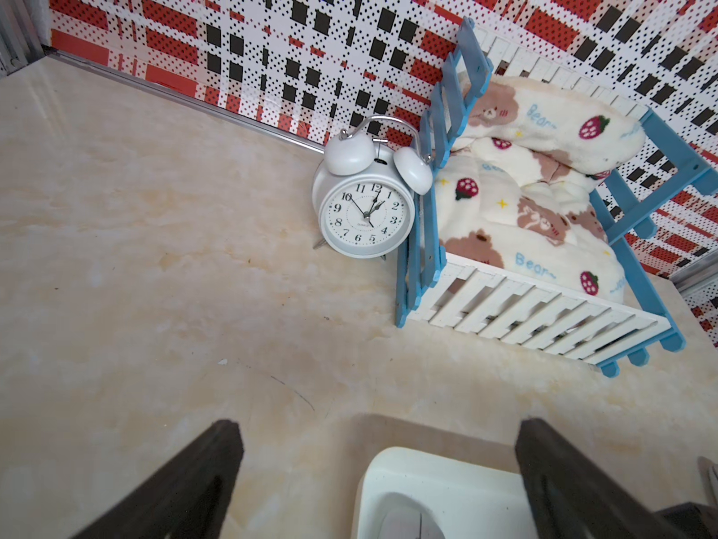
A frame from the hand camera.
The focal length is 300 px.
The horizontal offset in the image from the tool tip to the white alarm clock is 0.7 cm to the left.
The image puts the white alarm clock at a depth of 28.3 cm.
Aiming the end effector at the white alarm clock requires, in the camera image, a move up.
